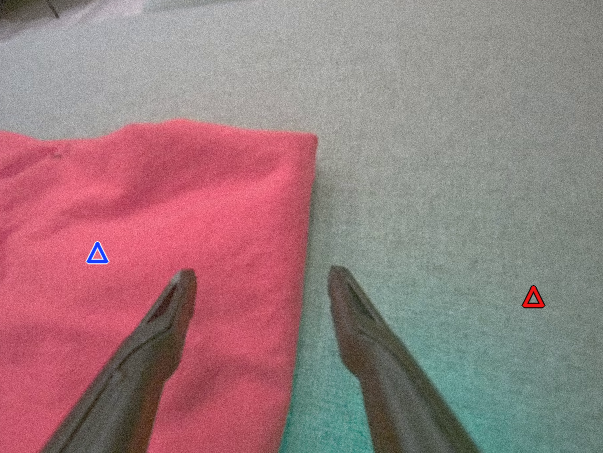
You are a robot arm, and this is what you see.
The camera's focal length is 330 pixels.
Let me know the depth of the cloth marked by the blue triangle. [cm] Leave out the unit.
11.6

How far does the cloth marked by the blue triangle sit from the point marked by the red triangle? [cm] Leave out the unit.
16.0

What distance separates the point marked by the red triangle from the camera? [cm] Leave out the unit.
12.3

